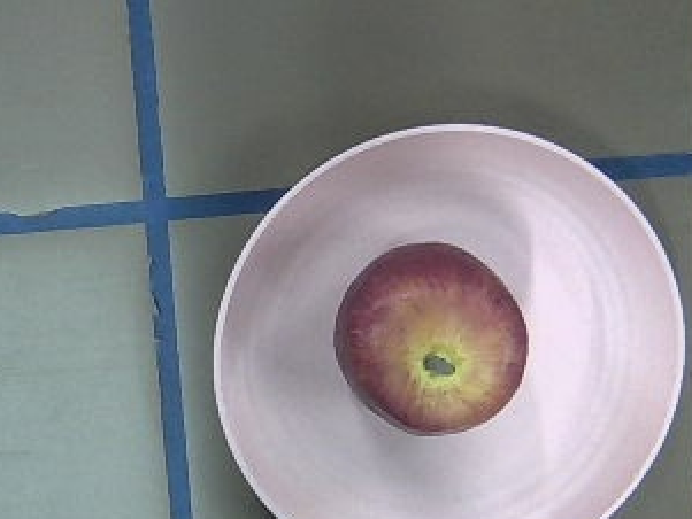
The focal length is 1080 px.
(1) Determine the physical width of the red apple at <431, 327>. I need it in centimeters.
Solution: About 8 cm across.
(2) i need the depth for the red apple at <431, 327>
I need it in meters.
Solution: The red apple at <431, 327> sits about 0.41 m away.
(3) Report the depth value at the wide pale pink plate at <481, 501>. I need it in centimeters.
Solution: About 49 cm.
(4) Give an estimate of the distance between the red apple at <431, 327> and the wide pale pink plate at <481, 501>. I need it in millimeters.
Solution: The distance is about 119 mm.
